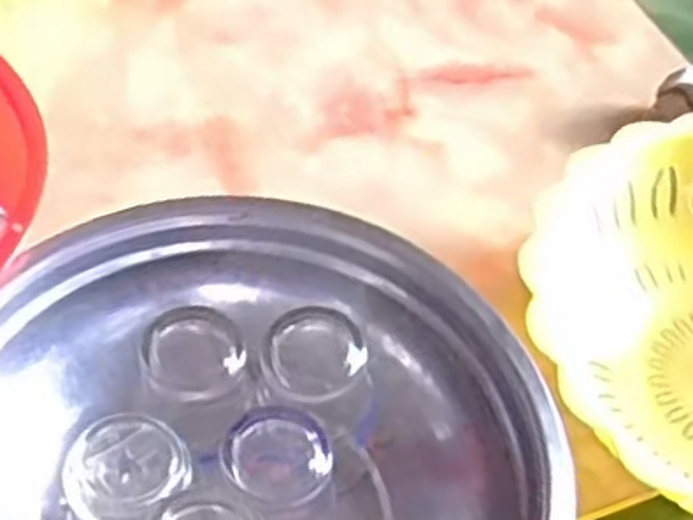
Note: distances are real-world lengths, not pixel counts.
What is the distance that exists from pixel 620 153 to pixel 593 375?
0.383 ft

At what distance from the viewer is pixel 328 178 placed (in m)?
0.587

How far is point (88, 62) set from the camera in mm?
629

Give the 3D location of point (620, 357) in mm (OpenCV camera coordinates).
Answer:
(138, 50, 509)

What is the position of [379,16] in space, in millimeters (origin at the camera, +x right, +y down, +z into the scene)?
(21, -156, 674)

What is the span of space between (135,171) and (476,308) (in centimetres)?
23.1

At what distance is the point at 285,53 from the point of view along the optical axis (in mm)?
646

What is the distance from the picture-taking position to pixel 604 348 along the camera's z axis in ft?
1.667

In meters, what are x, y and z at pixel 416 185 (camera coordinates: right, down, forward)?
(0.040, -0.042, 0.590)

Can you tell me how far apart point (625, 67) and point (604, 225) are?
0.563ft

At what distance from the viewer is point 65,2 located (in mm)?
659

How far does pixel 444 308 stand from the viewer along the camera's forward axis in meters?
0.452

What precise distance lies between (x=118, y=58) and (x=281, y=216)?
0.751ft

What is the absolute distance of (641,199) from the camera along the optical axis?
0.541 metres

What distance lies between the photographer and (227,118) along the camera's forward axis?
607 mm

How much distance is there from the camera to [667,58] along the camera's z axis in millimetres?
660
